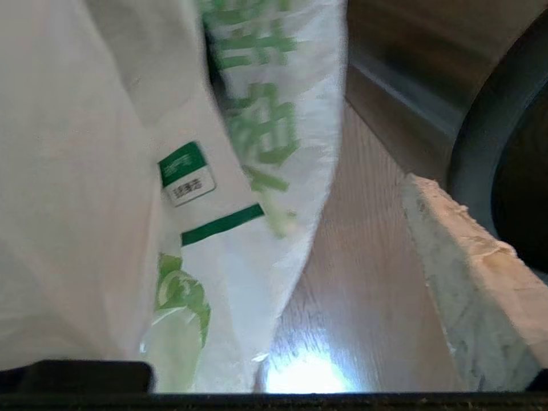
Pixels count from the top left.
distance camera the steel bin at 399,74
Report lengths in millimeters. Approximately 244mm.
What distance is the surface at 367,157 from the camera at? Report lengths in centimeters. Approximately 59.7cm.
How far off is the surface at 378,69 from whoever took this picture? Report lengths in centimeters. Approximately 27.1cm.
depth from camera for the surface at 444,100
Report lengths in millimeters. Approximately 205mm.
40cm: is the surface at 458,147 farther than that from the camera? No.
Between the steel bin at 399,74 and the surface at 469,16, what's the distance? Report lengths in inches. Approximately 2.2in.
